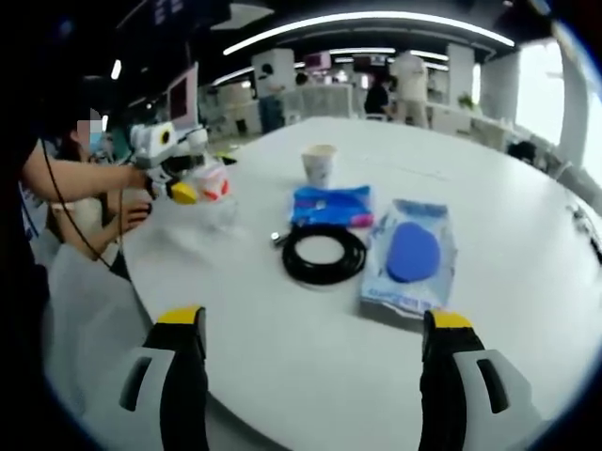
### Determine the vector, in inches, from the camera's origin to the paper cup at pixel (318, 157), with components along x right, y down, z forward.
(0.6, -4.8, 13.6)

### Where would the blue packet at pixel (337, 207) be in the camera's coordinate system (x right, y down, z forward)? Give x, y, z in inches.
(1.8, -1.1, 12.9)

